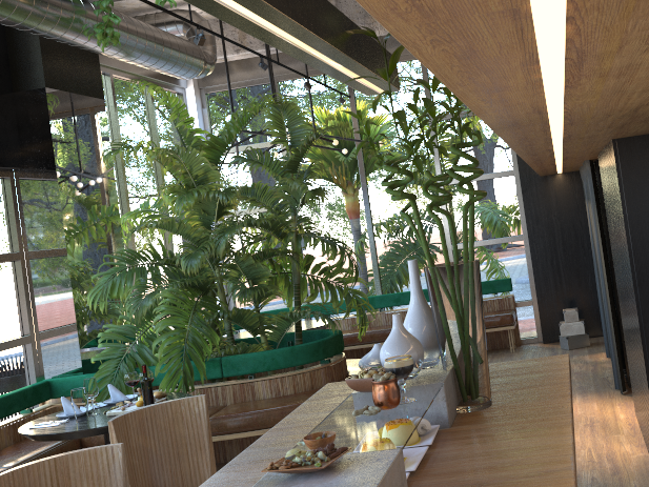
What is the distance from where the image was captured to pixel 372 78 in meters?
3.63

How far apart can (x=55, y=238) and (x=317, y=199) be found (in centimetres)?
225

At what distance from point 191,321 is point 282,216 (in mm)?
1236

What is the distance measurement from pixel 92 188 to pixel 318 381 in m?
2.76

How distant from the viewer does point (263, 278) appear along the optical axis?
27.4ft

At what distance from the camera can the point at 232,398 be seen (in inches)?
307

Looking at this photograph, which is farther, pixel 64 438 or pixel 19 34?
pixel 19 34

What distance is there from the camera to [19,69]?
8.24 metres

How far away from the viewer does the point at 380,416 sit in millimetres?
2715

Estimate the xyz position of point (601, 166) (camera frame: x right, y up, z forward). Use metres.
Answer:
(2.05, 0.57, 6.75)

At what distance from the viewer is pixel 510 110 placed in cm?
274

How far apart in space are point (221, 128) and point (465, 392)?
947cm

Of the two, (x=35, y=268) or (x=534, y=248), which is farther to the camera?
(x=534, y=248)

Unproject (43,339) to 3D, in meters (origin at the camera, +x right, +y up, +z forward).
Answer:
(-2.34, -0.79, 8.31)

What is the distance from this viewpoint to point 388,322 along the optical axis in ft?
38.4

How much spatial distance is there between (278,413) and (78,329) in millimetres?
2050

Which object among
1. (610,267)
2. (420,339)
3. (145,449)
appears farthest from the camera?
(610,267)

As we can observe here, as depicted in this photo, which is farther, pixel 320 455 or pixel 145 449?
pixel 145 449

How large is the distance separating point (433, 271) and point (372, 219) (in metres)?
8.65

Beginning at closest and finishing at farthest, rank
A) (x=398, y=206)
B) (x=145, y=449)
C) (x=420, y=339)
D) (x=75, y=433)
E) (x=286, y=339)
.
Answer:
(x=420, y=339) → (x=145, y=449) → (x=75, y=433) → (x=286, y=339) → (x=398, y=206)

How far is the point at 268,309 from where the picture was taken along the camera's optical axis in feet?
40.3

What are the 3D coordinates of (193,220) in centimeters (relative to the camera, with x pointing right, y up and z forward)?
(-114, 21, 844)

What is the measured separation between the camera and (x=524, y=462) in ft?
8.29
